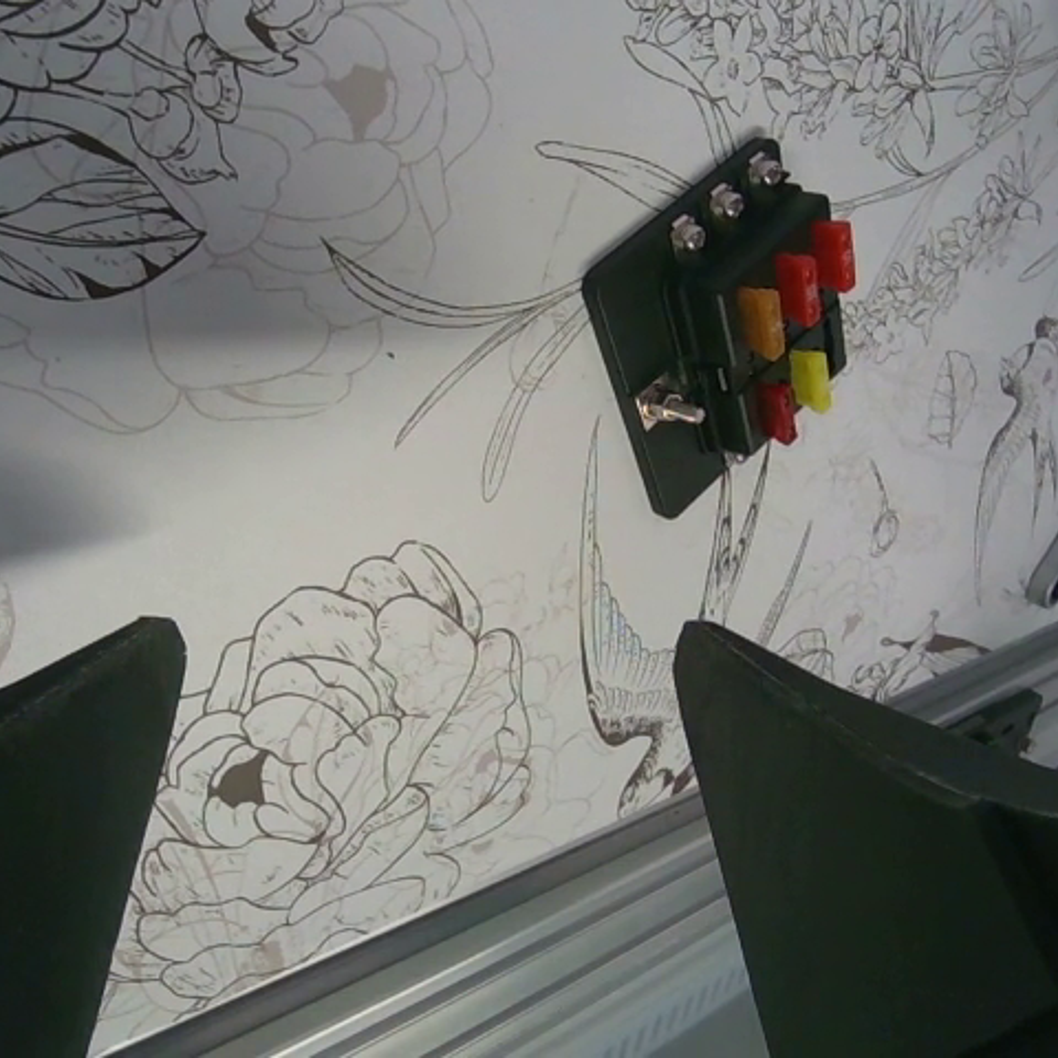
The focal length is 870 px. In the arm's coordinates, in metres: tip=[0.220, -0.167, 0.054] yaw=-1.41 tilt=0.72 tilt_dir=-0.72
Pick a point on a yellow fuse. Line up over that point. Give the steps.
Yellow fuse: pixel (807, 362)
Where the gripper would land: (271, 531)
Offset right in the image ≈ 0.146 m
Offset up in the image ≈ 0.022 m
Image right, in the arm's axes = (cos(yaw), sin(yaw)) = (cos(-1.41), sin(-1.41)) = (0.160, -0.987)
Image up, in the arm's axes = (-sin(yaw), cos(yaw)) = (0.987, 0.160)
Move = offset right · image right + offset up · image up = 0.146 · (0.160, -0.987) + 0.022 · (0.987, 0.160) = (0.045, -0.141) m
Target = tip + move = (0.220, -0.167) + (0.045, -0.141) = (0.265, -0.308) m
Length of the move = √(0.045² + (-0.141)²) = 0.148 m
Lined up before moving (within 0.02 m)? 0.148 ≥ 0.02, so no
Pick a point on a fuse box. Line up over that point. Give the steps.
Fuse box: pixel (713, 307)
Where the gripper would land: (271, 531)
Offset right in the image ≈ 0.114 m
Offset up in the image ≈ 0.039 m
Image right, in the arm's axes = (cos(yaw), sin(yaw)) = (cos(-1.41), sin(-1.41)) = (0.160, -0.987)
Image up, in the arm's axes = (-sin(yaw), cos(yaw)) = (0.987, 0.160)
Move = offset right · image right + offset up · image up = 0.114 · (0.160, -0.987) + 0.039 · (0.987, 0.160) = (0.057, -0.106) m
Target = tip + move = (0.220, -0.167) + (0.057, -0.106) = (0.277, -0.273) m
Length of the move = √(0.057² + (-0.106)²) = 0.120 m
Lined up before moving (within 0.02 m)? 0.120 ≥ 0.02, so no
